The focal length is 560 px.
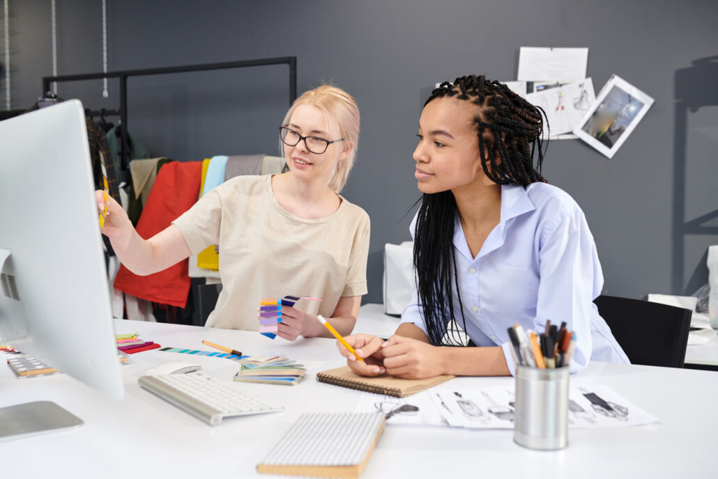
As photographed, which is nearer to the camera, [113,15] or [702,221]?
[702,221]

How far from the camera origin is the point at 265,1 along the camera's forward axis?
287 cm

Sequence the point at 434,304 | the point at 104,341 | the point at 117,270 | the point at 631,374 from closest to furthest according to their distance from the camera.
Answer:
the point at 104,341 < the point at 631,374 < the point at 434,304 < the point at 117,270

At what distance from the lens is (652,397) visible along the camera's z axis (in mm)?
909

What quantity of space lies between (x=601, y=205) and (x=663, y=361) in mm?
1321

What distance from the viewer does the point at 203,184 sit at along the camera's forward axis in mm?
2645

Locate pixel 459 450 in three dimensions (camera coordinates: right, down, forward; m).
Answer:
(0.13, 0.27, 0.71)

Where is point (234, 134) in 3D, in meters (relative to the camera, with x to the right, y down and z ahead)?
(-0.66, -0.56, 2.97)

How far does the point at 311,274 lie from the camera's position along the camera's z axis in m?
1.59

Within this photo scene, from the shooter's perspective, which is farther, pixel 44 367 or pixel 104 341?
pixel 44 367

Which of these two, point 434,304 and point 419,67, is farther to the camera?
point 419,67

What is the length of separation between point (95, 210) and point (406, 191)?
7.12 ft

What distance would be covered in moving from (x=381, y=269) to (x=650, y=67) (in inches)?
57.5

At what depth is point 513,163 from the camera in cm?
119

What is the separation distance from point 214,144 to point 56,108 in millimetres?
2431

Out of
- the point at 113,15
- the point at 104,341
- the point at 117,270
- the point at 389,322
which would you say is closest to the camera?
the point at 104,341

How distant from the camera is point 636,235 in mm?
2434

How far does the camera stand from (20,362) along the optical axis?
1.08 metres

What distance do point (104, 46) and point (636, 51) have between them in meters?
2.77

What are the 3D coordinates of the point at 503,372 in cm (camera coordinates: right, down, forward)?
(26, 24, 100)

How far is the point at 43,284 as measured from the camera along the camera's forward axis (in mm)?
714

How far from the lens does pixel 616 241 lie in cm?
246

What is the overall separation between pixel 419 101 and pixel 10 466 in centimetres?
230
